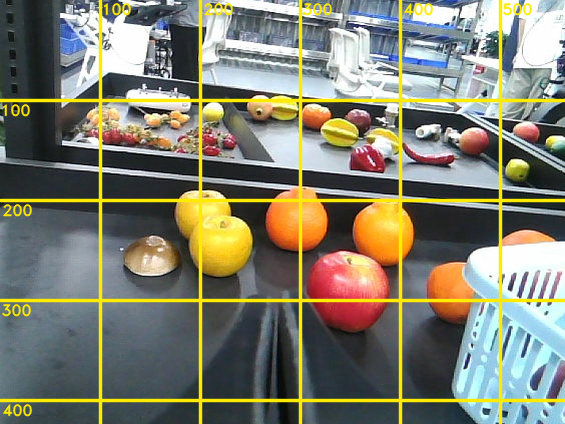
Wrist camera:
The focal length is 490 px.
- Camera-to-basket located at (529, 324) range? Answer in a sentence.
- The basket located at (529, 324) lies at roughly 418 millimeters from the camera.
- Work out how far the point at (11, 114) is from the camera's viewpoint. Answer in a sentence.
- Relative to the camera, the point at (11, 114) sits at a depth of 799 millimeters.
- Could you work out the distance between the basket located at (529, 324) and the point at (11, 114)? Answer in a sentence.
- Between the basket located at (529, 324) and the point at (11, 114), the distance is 782 millimeters.
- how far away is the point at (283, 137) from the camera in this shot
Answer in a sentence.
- From the viewpoint of this photo, the point at (283, 137) is 1423 millimeters away.
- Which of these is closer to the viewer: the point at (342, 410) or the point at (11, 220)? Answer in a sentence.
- Of the two, the point at (342, 410) and the point at (11, 220), the one nearest the camera is the point at (342, 410).
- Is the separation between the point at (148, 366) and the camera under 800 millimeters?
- yes
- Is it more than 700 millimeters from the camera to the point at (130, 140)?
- yes
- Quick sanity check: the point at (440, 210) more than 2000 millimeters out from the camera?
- no
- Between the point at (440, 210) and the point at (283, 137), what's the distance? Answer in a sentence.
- Going straight from the point at (440, 210) to the point at (283, 137) covers 625 millimeters.
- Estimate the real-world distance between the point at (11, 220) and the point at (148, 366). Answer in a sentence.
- The distance separating the point at (11, 220) and the point at (148, 366) is roughly 394 millimeters.
